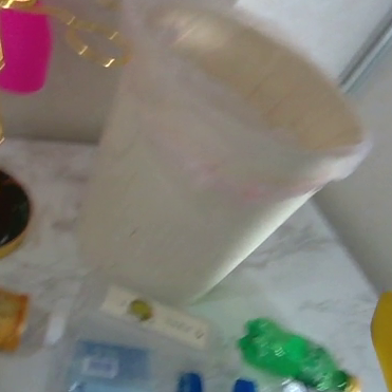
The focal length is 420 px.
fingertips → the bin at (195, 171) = 0.267m.
